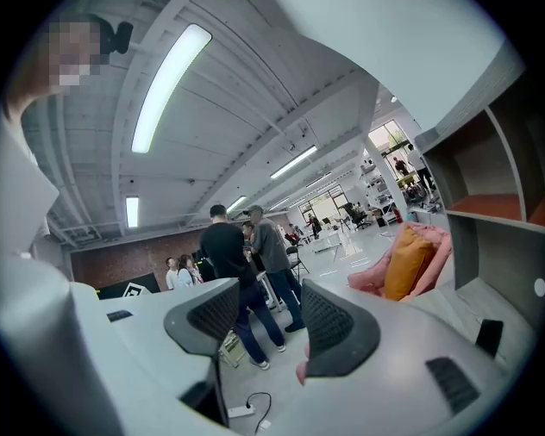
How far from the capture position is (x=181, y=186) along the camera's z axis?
7.920 feet

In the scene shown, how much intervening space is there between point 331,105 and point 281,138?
1.157 meters

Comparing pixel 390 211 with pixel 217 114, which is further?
pixel 390 211

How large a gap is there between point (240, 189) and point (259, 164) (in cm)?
121.4

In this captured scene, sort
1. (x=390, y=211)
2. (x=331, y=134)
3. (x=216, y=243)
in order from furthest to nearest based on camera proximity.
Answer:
(x=390, y=211) > (x=331, y=134) > (x=216, y=243)

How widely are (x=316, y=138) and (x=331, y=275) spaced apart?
3.122 meters

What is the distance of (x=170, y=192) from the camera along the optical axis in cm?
238.7

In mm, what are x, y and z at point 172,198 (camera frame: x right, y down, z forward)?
(-2379, -462, 2646)

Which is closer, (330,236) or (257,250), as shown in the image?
(257,250)

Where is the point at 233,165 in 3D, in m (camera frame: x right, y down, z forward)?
(-0.808, -1.094, 2.509)

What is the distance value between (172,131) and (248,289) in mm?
2099

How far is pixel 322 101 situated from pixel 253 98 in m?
1.011

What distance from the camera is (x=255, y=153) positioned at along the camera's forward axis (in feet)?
7.217

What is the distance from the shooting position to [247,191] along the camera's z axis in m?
4.249

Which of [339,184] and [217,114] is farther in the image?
[339,184]

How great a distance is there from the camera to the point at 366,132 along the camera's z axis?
8.580 feet

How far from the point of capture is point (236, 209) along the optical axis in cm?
519.0

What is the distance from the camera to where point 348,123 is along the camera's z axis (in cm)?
252.9

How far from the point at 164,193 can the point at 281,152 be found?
2.805m

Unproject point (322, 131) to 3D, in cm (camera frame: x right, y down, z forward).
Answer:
(117.3, -201.0, 258.2)

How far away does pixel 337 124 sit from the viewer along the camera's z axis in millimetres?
2462

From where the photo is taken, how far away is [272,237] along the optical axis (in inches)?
60.71

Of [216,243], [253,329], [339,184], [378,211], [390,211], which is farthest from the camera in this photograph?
[339,184]
